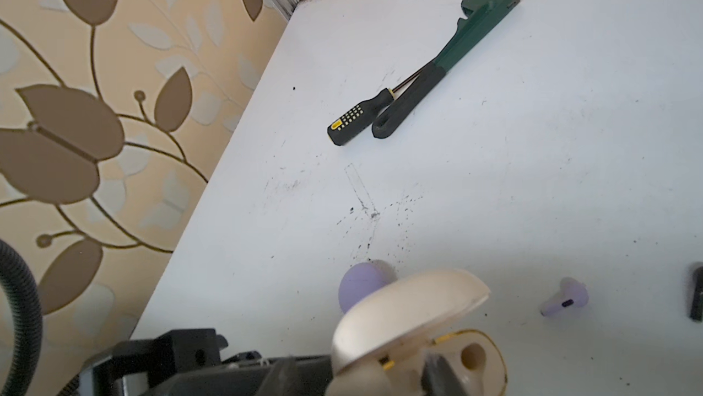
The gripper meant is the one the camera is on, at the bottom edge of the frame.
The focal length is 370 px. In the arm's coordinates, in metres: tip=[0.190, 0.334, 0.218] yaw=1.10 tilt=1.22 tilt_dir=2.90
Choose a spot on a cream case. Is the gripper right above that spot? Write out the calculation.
Cream case: at (413, 309)
Where the gripper would land: (372, 384)
Offset right in the image ≈ 0.015 m
Offset up in the image ≈ 0.015 m
Image right, in the arm's axes = (cos(yaw), sin(yaw)) = (cos(1.10), sin(1.10)) = (0.454, 0.891)
Image up, in the arm's axes = (-sin(yaw), cos(yaw)) = (-0.891, 0.454)
Move = offset right · image right + offset up · image up = 0.015 · (0.454, 0.891) + 0.015 · (-0.891, 0.454) = (-0.007, 0.020) m
Goal = tip + move = (0.190, 0.334) + (-0.007, 0.020) = (0.183, 0.354) m
Distance to move = √((-0.007)² + 0.020²) = 0.021 m
Lined up (within 0.02 m)? 0.021 ≥ 0.02, so no
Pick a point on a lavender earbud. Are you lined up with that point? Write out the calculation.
Lavender earbud: at (564, 298)
Where the gripper would land: (372, 384)
Offset right in the image ≈ 0.046 m
Offset up in the image ≈ 0.074 m
Image right, in the arm's axes = (cos(yaw), sin(yaw)) = (cos(1.10), sin(1.10)) = (0.454, 0.891)
Image up, in the arm's axes = (-sin(yaw), cos(yaw)) = (-0.891, 0.454)
Move = offset right · image right + offset up · image up = 0.046 · (0.454, 0.891) + 0.074 · (-0.891, 0.454) = (-0.045, 0.075) m
Goal = tip + move = (0.190, 0.334) + (-0.045, 0.075) = (0.145, 0.409) m
Distance to move = √((-0.045)² + 0.075²) = 0.087 m
Lined up (within 0.02 m)? 0.087 ≥ 0.02, so no
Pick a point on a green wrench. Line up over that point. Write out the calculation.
Green wrench: at (447, 56)
Where the gripper would land: (372, 384)
Offset right in the image ≈ 0.012 m
Offset up in the image ≈ 0.345 m
Image right, in the arm's axes = (cos(yaw), sin(yaw)) = (cos(1.10), sin(1.10)) = (0.454, 0.891)
Image up, in the arm's axes = (-sin(yaw), cos(yaw)) = (-0.891, 0.454)
Move = offset right · image right + offset up · image up = 0.012 · (0.454, 0.891) + 0.345 · (-0.891, 0.454) = (-0.302, 0.167) m
Goal = tip + move = (0.190, 0.334) + (-0.302, 0.167) = (-0.112, 0.501) m
Distance to move = √((-0.302)² + 0.167²) = 0.345 m
Lined up before moving (within 0.02 m)? 0.345 ≥ 0.02, so no
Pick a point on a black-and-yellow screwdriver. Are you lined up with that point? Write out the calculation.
Black-and-yellow screwdriver: at (362, 122)
Where the gripper would land: (372, 384)
Offset right in the image ≈ -0.104 m
Offset up in the image ≈ 0.306 m
Image right, in the arm's axes = (cos(yaw), sin(yaw)) = (cos(1.10), sin(1.10)) = (0.454, 0.891)
Image up, in the arm's axes = (-sin(yaw), cos(yaw)) = (-0.891, 0.454)
Move = offset right · image right + offset up · image up = -0.104 · (0.454, 0.891) + 0.306 · (-0.891, 0.454) = (-0.320, 0.046) m
Goal = tip + move = (0.190, 0.334) + (-0.320, 0.046) = (-0.130, 0.380) m
Distance to move = √((-0.320)² + 0.046²) = 0.323 m
Lined up (within 0.02 m)? 0.323 ≥ 0.02, so no
